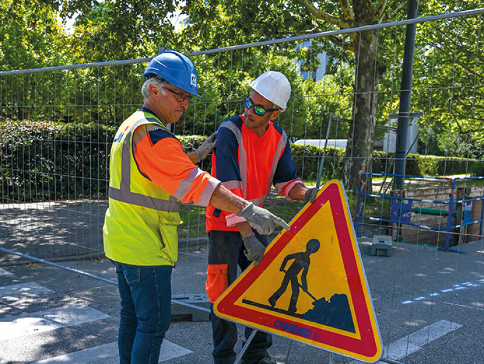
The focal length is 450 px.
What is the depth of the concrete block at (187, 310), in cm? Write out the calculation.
Opposite edges: (171, 307), (209, 307)
Real span ~ 37.8 cm
Span in pixels = 209 - 171 = 38 px
Distance = focal length * real span / span in pixels = 450 * 37.8 / 38 = 447.6 cm
